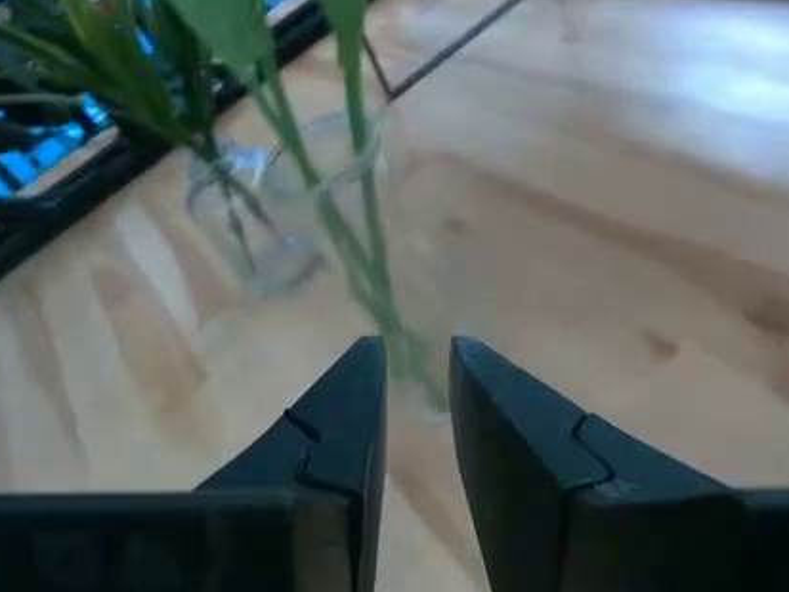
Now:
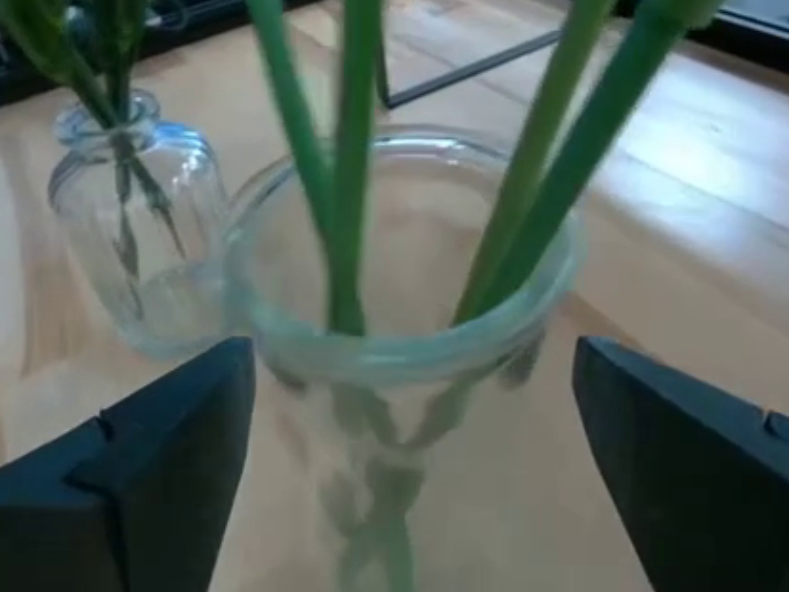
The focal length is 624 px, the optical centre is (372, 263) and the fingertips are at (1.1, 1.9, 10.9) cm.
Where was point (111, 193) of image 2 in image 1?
[220, 199]
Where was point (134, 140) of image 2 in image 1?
[225, 166]
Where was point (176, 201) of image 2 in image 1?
[259, 195]
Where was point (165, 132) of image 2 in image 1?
[241, 157]
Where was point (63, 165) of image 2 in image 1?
[193, 189]
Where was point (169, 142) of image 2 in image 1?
[244, 162]
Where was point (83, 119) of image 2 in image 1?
[194, 161]
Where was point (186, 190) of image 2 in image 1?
[262, 185]
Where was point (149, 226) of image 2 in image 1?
[248, 215]
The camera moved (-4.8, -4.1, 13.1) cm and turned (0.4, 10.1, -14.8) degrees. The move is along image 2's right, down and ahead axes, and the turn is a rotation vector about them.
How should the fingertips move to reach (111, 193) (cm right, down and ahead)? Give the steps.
Match in image 1: (220, 199)
Lens distortion: small
Corrected for the turn = (220, 199) rotated by (-0.4, -10.1, 14.8) degrees = (121, 146)
Disparity in y = 146 - 193 = -47 px
Pixels from centre = 146 - 263 = -117 px
Depth = (focal length * move down - pixels from centre * move ahead) / disparity = (624 * (-4.1) - (-117) * 13.1) / (-47) = (-2558.4 - (-1532.7)) / (-47) = -1025.7 / (-47) = 21.8 cm
Right of the camera = (x - centre x) * depth / focal length = (111 - 372) * 21.8 / 624 = -9.1 cm
Down from the camera = (y - centre y) * depth / focal length = (193 - 263) * 21.8 / 624 = -2.4 cm
From the fingertips = (right, down, depth) - fingertips = (-9.1, -2.4, 21.8) - (1.1, 1.9, 10.9) = (-10.2, -4.3, 10.9) cm
If I closed now, would that point be between the fingertips? no
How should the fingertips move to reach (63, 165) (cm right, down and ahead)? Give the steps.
Match in image 1: (193, 189)
Lens distortion: small
Corrected for the turn = (193, 189) rotated by (-0.4, -10.1, 14.8) degrees = (95, 128)
Disparity in y = 128 - 165 = -37 px
Pixels from centre = 128 - 263 = -135 px
Depth = (focal length * move down - pixels from centre * move ahead) / disparity = (624 * (-4.1) - (-135) * 13.1) / (-37) = (-2558.4 - (-1768.5)) / (-37) = -789.9 / (-37) = 21.3 cm
Right of the camera = (x - centre x) * depth / focal length = (63 - 372) * 21.3 / 624 = -10.5 cm
Down from the camera = (y - centre y) * depth / focal length = (165 - 263) * 21.3 / 624 = -3.3 cm
From the fingertips = (right, down, depth) - fingertips = (-10.5, -3.3, 21.3) - (1.1, 1.9, 10.9) = (-11.6, -5.2, 10.4) cm
If I closed now, would that point be between the fingertips? no
